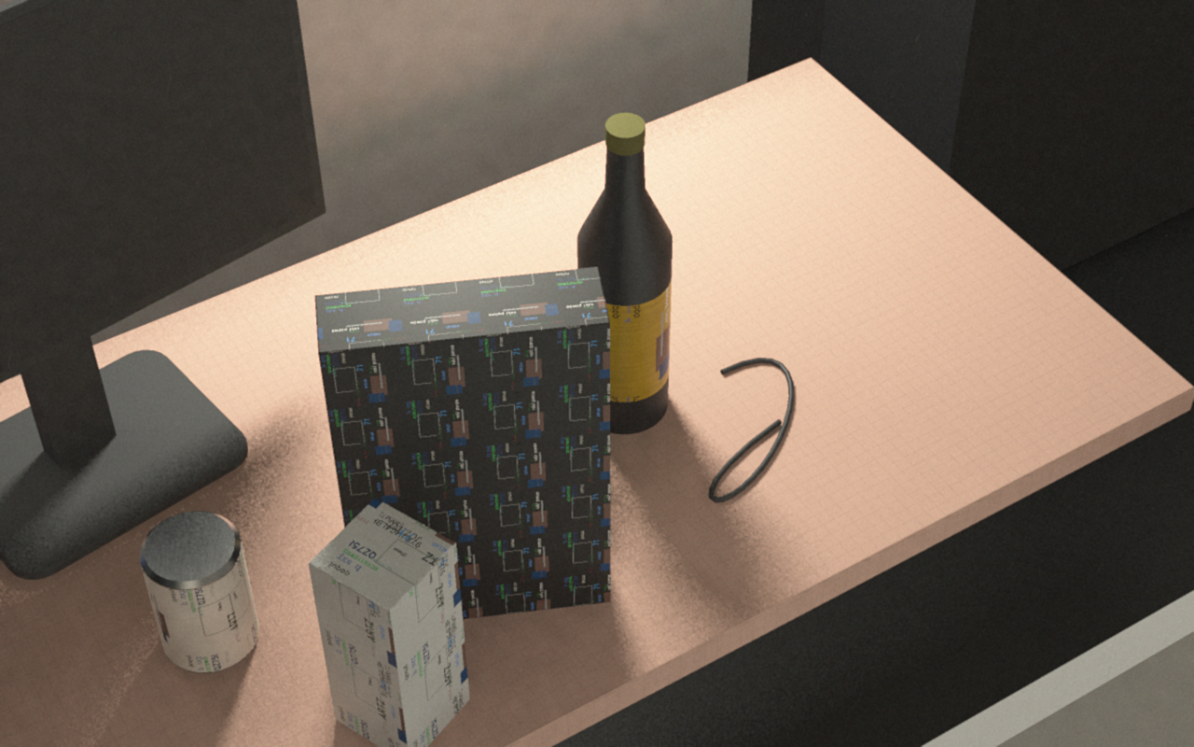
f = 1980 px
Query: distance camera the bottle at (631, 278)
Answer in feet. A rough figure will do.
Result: It's 5 ft away.
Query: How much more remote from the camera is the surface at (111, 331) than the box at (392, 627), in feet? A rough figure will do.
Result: Just about 2 ft.
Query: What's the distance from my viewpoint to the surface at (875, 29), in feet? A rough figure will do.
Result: 9 ft from the camera.
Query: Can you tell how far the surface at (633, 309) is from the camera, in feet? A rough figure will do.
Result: 5 ft.
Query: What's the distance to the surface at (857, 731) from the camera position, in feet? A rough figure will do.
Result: About 8 ft.
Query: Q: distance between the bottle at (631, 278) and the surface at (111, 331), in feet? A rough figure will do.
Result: Around 2 ft, point to point.
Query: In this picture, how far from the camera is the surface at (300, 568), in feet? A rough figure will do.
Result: 5 ft, roughly.
